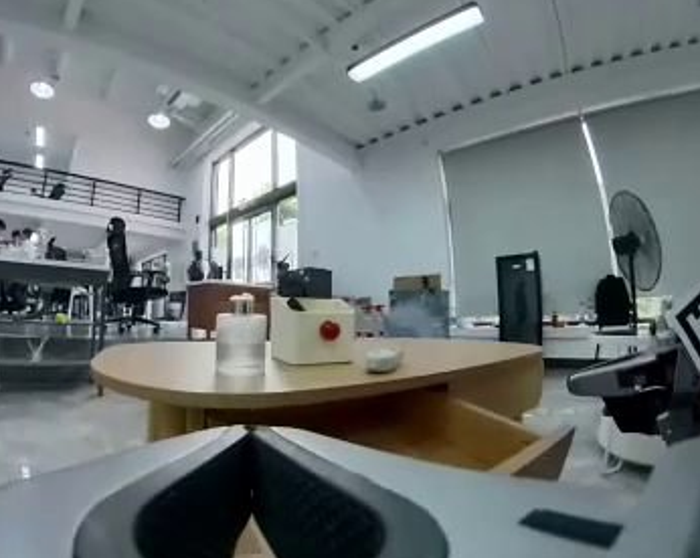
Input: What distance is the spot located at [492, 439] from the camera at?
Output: ~0.38 meters.
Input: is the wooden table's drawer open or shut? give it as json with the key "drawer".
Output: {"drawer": "open"}
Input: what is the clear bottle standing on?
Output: the clear bottle is standing on the wooden table.
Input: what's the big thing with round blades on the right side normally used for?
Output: it's a fan, normally used to move air around and cool people down.
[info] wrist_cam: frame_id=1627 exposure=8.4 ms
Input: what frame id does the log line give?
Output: frame id 1627
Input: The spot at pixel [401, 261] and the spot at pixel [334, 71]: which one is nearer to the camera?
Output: The spot at pixel [334, 71].
